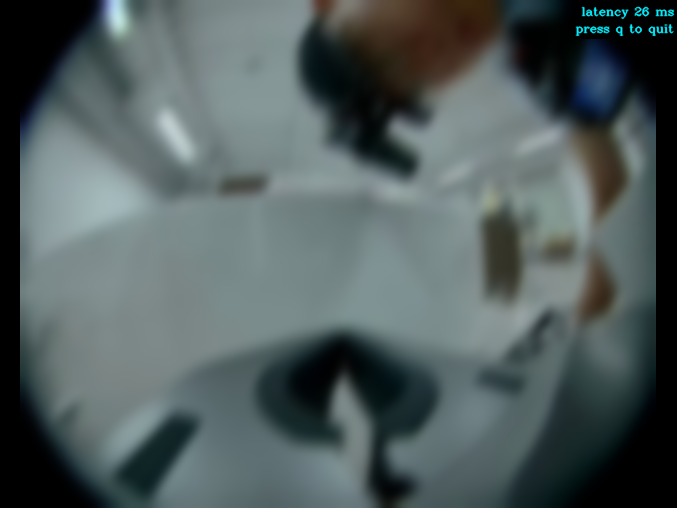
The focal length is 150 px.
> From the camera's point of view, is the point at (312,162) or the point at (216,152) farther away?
point at (312,162)
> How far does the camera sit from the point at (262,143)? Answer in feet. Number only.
7.8
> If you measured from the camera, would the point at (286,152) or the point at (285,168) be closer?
point at (286,152)
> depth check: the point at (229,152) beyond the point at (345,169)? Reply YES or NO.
NO
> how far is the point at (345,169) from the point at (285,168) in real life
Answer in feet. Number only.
5.2
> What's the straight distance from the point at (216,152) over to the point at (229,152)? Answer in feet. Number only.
0.9
